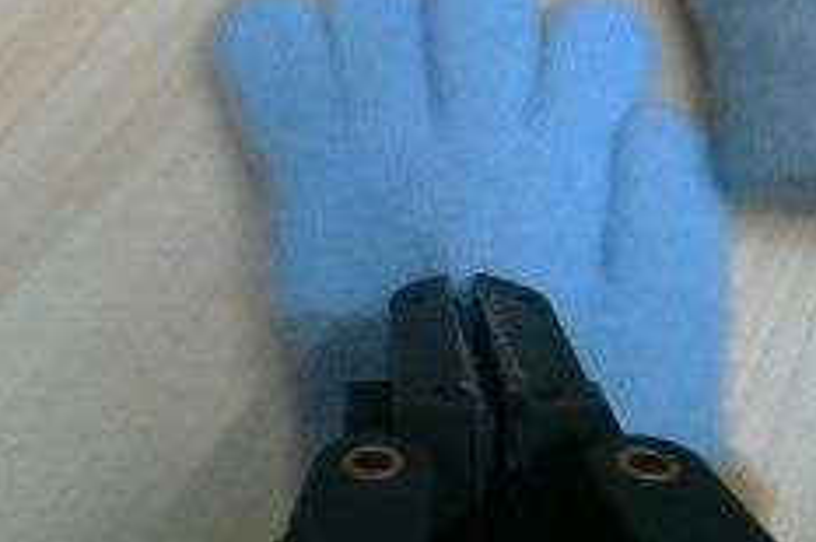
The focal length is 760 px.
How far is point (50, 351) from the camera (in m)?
0.119
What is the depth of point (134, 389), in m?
0.119
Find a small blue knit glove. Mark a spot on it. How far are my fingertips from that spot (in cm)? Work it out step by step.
Where the fingertips would meet: at (460, 344), depth ~ 11.4 cm
Small blue knit glove: at (460, 152), depth ~ 11.6 cm
Forward = object depth - fingertip depth = 11.6 - 11.4 = 0.2 cm
Right of the fingertips ~ 0.0 cm
Down from the fingertips ~ -2.9 cm
Total distance = sqrt(forward**2 + right**2 + down**2) = sqrt(0.2**2 + 0.0**2 + (-2.9)**2) = 2.9 cm
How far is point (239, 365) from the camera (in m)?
0.121
